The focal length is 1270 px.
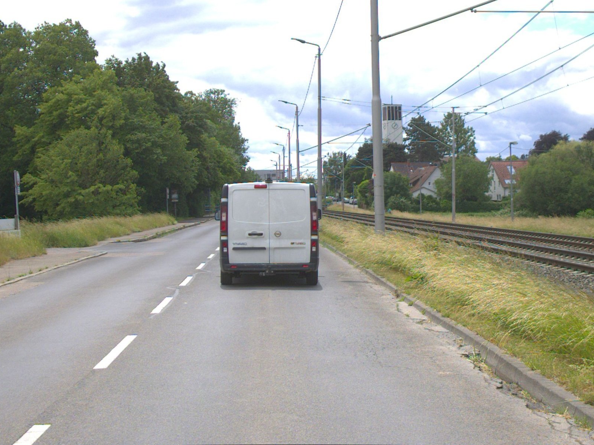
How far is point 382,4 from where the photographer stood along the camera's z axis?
29.4 meters

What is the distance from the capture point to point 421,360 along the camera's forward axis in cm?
1286

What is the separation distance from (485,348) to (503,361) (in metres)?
0.77

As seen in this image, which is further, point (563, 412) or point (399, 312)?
point (399, 312)

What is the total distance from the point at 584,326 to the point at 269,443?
3.61 m

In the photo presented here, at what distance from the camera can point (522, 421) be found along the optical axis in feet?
30.2

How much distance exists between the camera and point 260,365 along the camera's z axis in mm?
12218

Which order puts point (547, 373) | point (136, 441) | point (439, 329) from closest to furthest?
1. point (136, 441)
2. point (547, 373)
3. point (439, 329)

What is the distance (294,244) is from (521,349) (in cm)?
1032

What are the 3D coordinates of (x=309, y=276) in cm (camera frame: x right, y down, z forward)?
(22, 96, 2263)

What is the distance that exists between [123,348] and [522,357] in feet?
14.1

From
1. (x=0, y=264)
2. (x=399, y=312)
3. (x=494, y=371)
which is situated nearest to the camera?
(x=494, y=371)

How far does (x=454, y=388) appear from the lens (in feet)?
35.5

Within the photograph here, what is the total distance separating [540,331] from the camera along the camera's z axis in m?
12.8

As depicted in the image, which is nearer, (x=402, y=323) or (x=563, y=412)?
(x=563, y=412)

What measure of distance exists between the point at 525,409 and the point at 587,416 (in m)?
0.80

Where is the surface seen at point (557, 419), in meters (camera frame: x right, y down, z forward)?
(1.89, 1.43, 9.27)

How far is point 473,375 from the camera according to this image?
11.8 metres

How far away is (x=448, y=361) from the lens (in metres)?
12.7

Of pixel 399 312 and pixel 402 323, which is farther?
pixel 399 312

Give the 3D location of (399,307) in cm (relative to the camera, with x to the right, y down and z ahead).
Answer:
(156, 129, 1947)

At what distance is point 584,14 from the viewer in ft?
96.8

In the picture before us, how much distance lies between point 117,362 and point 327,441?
14.9 feet
